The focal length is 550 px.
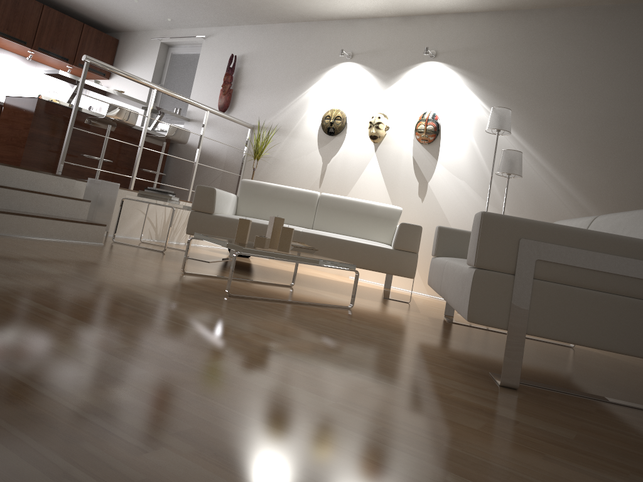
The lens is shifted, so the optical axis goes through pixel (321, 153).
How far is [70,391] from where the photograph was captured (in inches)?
42.5

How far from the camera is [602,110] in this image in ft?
15.3

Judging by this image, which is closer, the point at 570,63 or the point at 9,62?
the point at 570,63

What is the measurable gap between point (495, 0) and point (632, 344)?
395cm

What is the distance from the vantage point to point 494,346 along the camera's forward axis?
2.76 metres

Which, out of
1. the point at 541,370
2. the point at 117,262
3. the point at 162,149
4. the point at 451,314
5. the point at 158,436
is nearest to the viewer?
the point at 158,436

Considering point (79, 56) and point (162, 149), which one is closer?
point (162, 149)

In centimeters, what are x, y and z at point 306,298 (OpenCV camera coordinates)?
(-9, 86, 323)

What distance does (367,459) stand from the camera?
40.4 inches

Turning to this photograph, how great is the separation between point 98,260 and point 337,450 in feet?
8.14

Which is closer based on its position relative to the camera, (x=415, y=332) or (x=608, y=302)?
(x=608, y=302)

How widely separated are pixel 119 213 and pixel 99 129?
2127mm

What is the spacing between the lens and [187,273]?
331 centimetres

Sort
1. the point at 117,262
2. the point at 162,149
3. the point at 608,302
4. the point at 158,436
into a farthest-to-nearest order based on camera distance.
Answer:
the point at 162,149 > the point at 117,262 > the point at 608,302 > the point at 158,436

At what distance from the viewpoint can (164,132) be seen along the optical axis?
7419mm

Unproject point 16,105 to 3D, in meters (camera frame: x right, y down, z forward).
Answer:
(-3.25, -0.50, 5.86)

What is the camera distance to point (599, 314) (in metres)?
1.85

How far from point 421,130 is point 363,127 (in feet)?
2.24

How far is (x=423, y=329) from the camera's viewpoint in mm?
2856

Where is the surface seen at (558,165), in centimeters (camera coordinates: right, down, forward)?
(204, 11, 474)

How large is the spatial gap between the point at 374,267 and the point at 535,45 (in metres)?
2.63

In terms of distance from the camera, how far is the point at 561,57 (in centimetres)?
493

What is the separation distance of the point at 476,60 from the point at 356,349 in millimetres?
3942
